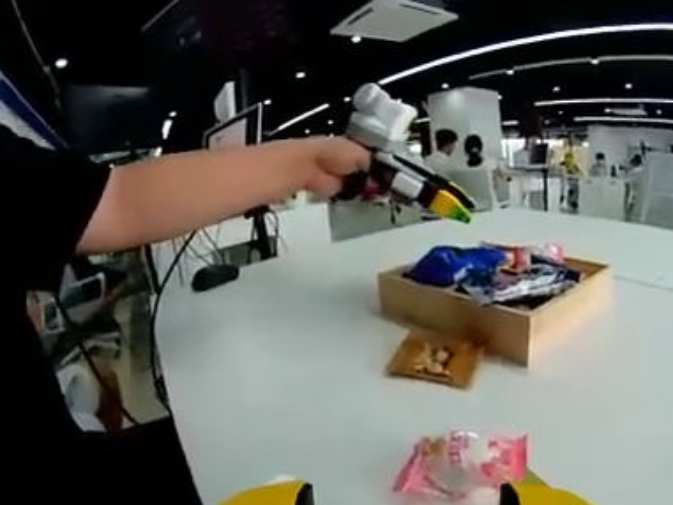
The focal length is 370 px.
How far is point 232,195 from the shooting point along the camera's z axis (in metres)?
0.393

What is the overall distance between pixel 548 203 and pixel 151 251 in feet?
11.301

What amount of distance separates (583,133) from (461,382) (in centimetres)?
602.5

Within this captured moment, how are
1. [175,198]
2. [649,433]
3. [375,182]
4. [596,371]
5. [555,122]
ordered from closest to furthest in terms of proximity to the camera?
[649,433]
[596,371]
[175,198]
[375,182]
[555,122]

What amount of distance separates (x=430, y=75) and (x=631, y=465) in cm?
580.0

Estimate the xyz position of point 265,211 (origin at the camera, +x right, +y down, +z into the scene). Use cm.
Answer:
(-20.9, -12.5, 108.3)

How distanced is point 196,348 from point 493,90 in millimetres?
6156

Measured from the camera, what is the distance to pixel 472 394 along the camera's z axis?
241 millimetres

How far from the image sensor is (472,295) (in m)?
0.309

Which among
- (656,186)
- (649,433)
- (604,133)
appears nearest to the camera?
(649,433)

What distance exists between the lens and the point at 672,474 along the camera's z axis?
11.2 cm

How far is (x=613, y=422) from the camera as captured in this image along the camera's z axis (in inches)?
6.72

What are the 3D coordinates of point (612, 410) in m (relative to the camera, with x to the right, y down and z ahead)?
(0.184, 0.102, 0.183)

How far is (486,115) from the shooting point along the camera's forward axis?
5256 millimetres

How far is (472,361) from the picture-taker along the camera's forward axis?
0.897 feet

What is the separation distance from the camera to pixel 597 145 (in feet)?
14.498

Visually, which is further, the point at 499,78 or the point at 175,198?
the point at 499,78

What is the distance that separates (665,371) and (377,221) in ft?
15.220

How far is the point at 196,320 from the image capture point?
506 millimetres

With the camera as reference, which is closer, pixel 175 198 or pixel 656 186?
pixel 175 198

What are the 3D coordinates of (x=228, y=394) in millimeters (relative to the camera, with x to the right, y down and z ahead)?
(-97, 118, 296)

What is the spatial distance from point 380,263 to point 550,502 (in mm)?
598
